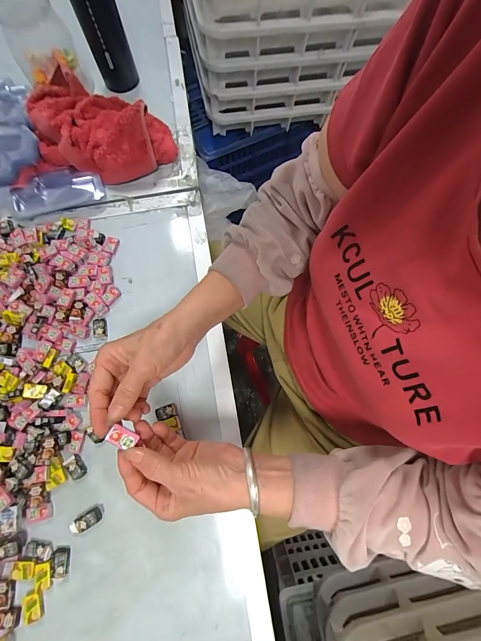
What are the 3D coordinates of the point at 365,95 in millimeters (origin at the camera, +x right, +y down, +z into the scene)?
(91, -164, 216)

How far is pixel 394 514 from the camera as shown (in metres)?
0.25

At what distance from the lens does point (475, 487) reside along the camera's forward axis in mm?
231

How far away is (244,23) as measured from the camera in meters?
0.57

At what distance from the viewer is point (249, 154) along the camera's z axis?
84.8 centimetres

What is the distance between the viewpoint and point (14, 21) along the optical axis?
454 mm

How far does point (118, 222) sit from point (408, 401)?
458 millimetres

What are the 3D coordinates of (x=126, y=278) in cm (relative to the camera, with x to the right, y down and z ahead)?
(-17.1, -6.3, 44.8)

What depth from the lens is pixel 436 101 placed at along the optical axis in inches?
6.43

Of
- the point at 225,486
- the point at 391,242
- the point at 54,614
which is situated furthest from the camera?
the point at 54,614

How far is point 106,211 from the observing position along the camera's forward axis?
1.568ft

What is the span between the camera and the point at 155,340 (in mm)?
281

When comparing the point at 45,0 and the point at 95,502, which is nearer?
the point at 95,502

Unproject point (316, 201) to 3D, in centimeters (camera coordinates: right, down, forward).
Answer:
(7.6, -12.0, 29.8)

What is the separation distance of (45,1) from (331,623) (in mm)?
969

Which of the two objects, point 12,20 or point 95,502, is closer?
point 95,502

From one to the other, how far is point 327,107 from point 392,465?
2.793 ft

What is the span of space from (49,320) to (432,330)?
0.45 metres

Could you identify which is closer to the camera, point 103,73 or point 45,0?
point 45,0

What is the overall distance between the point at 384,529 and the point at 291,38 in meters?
0.83

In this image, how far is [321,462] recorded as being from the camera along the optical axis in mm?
287

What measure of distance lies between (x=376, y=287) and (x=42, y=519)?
0.45 m

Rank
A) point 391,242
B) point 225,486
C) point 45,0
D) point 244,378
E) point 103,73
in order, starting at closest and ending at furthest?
point 391,242, point 225,486, point 45,0, point 103,73, point 244,378
